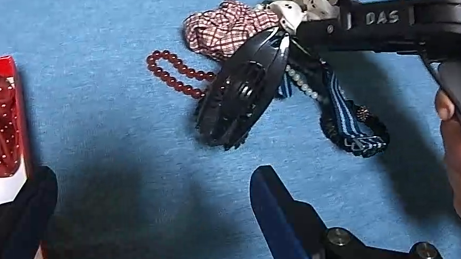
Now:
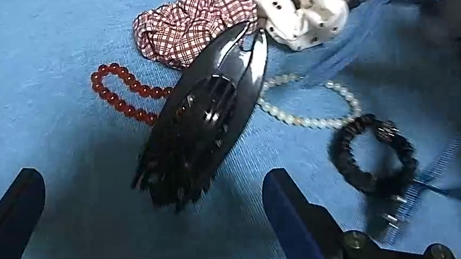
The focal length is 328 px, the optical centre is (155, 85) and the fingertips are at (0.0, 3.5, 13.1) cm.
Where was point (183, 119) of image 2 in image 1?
[224, 93]
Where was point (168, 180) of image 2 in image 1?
[211, 138]
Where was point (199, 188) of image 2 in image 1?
[236, 142]
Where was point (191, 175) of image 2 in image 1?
[227, 137]
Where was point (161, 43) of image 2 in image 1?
[209, 37]
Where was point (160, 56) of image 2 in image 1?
[205, 48]
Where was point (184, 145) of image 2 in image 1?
[224, 113]
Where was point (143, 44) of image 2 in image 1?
[192, 37]
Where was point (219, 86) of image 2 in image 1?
[254, 70]
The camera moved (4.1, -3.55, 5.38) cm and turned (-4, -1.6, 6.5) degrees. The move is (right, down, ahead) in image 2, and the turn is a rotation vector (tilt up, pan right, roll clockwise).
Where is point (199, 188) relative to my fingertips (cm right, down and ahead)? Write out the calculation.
In image 1: (236, 142)
Lens distortion: small
With the camera's turn undone = (236, 142) rotated by (4, 1.6, -6.5) degrees = (250, 109)
Shift in y = 109 − 188 = -79 px
Pixels from centre = 109 − 85 = 24 px
Depth = (focal length × move down − pixels from centre × move ahead) / shift = (328 × (-3.55) − 24 × 5.38) / (-79) = (-1164.4 − 129.12) / (-79) = -1293.52 / (-79) = 16.4 cm
Right of the camera ≈ 2.3 cm
Down from the camera ≈ 5.3 cm
Offset = (right, down, depth) − fingertips = (2.3, 5.3, 16.4) − (0.0, 3.5, 13.1) = (2.3, 1.8, 3.3) cm
Between the fingers? no
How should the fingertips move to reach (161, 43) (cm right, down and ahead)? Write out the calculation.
In image 1: (209, 37)
Lens distortion: small
With the camera's turn undone = (209, 37) rotated by (4, 1.6, -6.5) degrees = (212, 7)
Shift in x = 212 − 161 = 51 px
Pixels from centre = 212 − 155 = 57 px
Depth = (focal length × move right − pixels from centre × move ahead) / shift = (328 × 4.1 − 57 × 5.38) / 51 = (1344.8 − 306.66) / 51 = 1038.14 / 51 = 20.4 cm
Right of the camera = (x − centre x) × depth / focal length = (161 − 155) × 20.4 / 328 = 0.4 cm
Down from the camera = (y − centre y) × depth / focal length = (43 − 85) × 20.4 / 328 = -2.6 cm
Offset = (right, down, depth) − fingertips = (0.4, -2.6, 20.4) − (0.0, 3.5, 13.1) = (0.4, -6.1, 7.3) cm
Between the fingers? no
